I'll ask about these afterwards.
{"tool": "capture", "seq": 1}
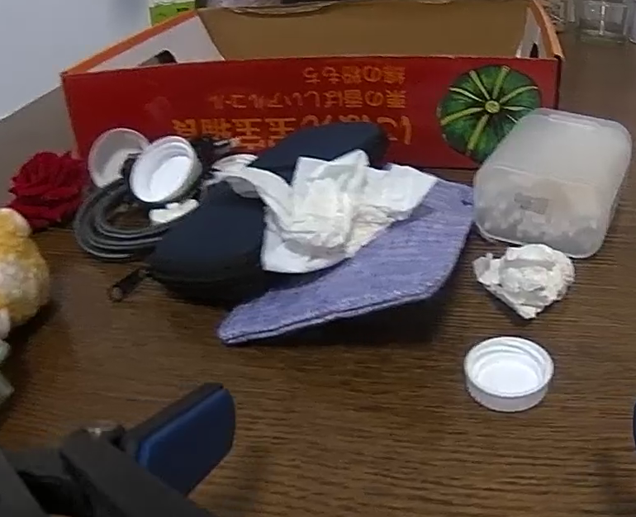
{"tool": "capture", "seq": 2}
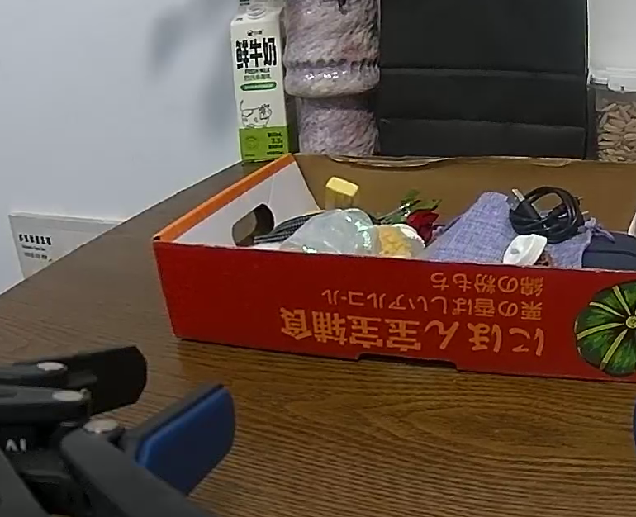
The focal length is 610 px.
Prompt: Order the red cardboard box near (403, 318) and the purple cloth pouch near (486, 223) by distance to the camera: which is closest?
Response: the red cardboard box

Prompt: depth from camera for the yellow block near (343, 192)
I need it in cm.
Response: ~41.1 centimetres

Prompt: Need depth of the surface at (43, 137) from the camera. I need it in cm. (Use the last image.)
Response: ~120.8 centimetres

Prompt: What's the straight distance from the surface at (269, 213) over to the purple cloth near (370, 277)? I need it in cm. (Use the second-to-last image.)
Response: ~5.7 centimetres

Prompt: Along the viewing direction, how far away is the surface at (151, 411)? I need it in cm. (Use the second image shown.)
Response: ~33.2 centimetres

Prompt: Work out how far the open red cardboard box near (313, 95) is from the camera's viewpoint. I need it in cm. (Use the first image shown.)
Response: ~35.0 centimetres

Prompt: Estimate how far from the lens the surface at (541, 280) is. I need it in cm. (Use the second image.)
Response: ~29.6 centimetres

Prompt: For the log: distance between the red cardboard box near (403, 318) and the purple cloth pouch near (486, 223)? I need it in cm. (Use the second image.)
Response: ~11.3 centimetres

